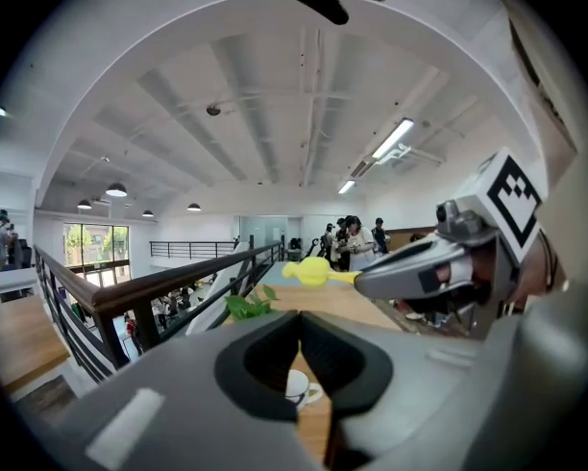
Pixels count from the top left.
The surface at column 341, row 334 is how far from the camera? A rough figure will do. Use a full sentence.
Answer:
The surface at column 341, row 334 sits 7 centimeters from the camera.
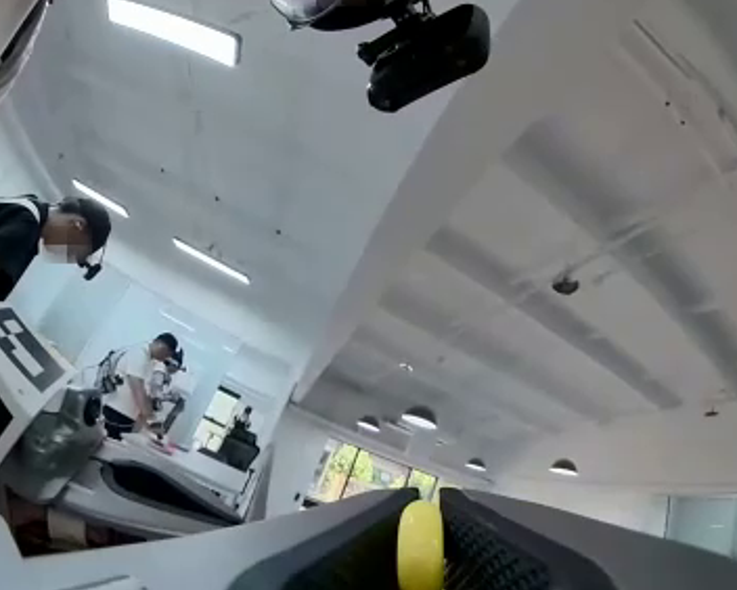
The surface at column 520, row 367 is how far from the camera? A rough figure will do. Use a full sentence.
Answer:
The surface at column 520, row 367 sits 449 centimeters from the camera.
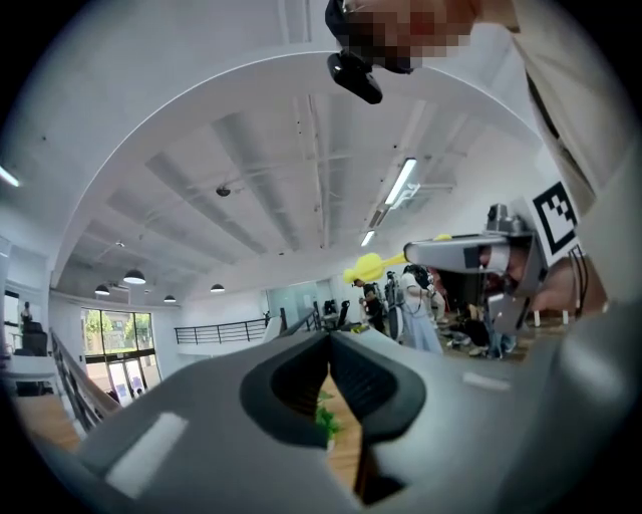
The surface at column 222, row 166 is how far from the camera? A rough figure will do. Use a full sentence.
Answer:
The surface at column 222, row 166 sits 214 centimeters from the camera.
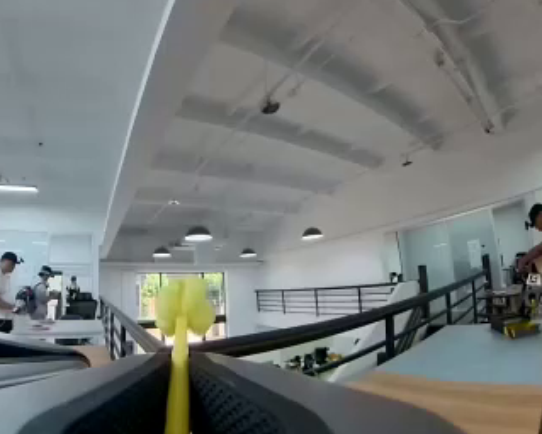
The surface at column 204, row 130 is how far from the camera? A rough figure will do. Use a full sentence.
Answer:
The surface at column 204, row 130 sits 389 centimeters from the camera.
